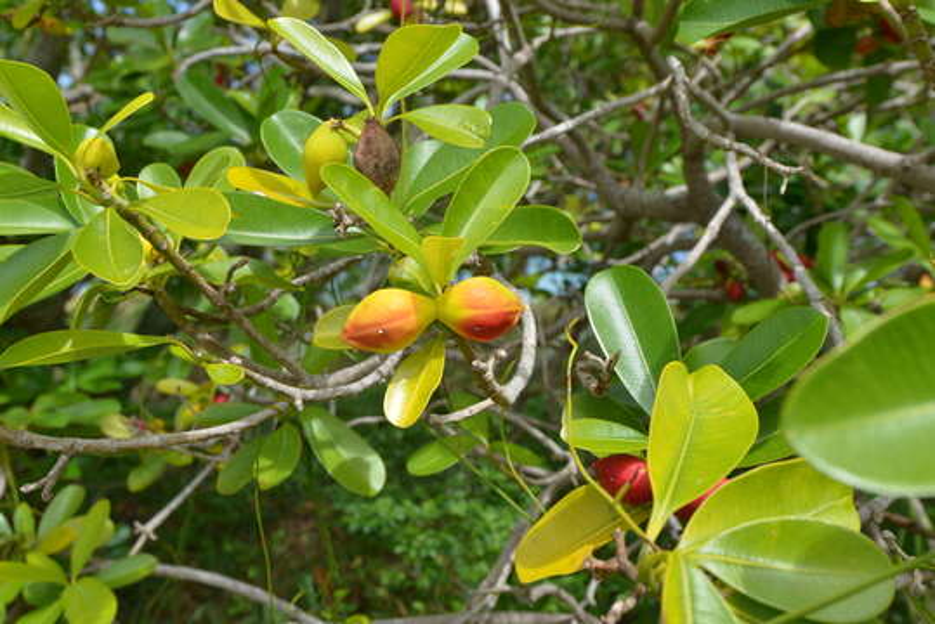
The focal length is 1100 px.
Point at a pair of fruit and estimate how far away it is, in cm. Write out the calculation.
Position in the image: (420, 312)
Edges: (344, 326), (521, 302)
Size in pixels = √((521 - 344)² + (326 - 302)²) = 179 px
Physical size ≈ 8.2 cm
Depth = focal length · physical size / size in pixels = 1100 · 8.2 / 179 = 50.4 cm
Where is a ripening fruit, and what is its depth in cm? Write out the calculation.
Position in the image: (387, 321)
Edges: (342, 337), (434, 304)
Size in pixels = √((434 - 342)² + (337 - 304)²) = 98 px
Physical size ≈ 4.5 cm
Depth = focal length · physical size / size in pixels = 1100 · 4.5 / 98 = 50.5 cm
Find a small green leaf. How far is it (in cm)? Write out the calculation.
Position in the image: (694, 435)
Edges: (654, 538), (719, 368)
Size in pixels = √((719 - 654)² + (538 - 368)²) = 182 px
Physical size ≈ 7.7 cm
Depth = focal length · physical size / size in pixels = 1100 · 7.7 / 182 = 46.5 cm
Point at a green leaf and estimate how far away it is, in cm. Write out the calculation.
Position in the image: (772, 501)
Edges: (693, 515), (850, 489)
Size in pixels = √((850 - 693)² + (515 - 489)²) = 159 px
Physical size ≈ 6.7 cm
Depth = focal length · physical size / size in pixels = 1100 · 6.7 / 159 = 46.4 cm
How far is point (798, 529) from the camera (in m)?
0.436
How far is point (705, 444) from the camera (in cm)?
46.8
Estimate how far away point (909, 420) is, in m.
0.348
